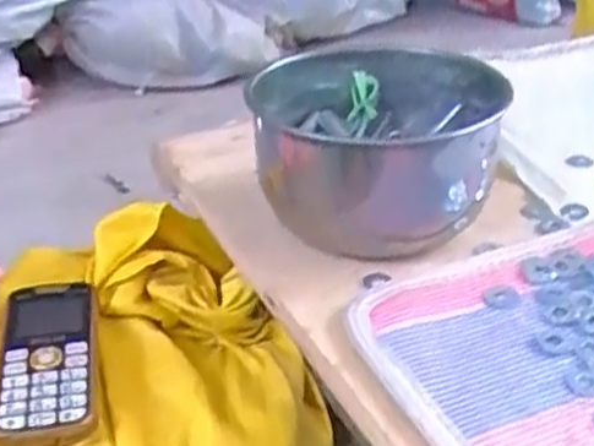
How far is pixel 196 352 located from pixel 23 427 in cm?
15.2

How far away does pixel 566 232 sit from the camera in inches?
22.23

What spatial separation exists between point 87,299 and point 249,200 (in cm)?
19.3

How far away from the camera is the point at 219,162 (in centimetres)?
68.0

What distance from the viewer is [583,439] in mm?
394

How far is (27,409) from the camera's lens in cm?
48.5

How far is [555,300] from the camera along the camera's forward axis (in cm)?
49.0

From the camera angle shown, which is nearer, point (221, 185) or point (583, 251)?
point (583, 251)

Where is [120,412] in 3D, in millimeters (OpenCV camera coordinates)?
(-108, 116, 518)

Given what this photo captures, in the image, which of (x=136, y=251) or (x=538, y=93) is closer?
(x=136, y=251)

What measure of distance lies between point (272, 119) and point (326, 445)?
23.7cm

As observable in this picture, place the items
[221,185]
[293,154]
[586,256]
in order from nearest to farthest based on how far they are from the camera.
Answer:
[586,256]
[293,154]
[221,185]

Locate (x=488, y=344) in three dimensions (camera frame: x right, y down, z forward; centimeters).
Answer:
(10.2, 6.5, 44.9)

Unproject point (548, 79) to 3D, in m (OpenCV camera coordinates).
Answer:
(0.231, -0.132, 0.773)

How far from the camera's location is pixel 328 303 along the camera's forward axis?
0.49m

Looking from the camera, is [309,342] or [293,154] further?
[293,154]

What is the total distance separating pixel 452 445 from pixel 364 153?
0.20m

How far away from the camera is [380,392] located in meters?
0.43

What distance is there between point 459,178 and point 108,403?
25.7cm

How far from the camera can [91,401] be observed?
1.647 feet

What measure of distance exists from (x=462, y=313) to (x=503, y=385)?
0.06 metres

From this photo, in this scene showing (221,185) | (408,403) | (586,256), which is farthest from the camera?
(221,185)

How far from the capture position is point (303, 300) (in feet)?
1.63
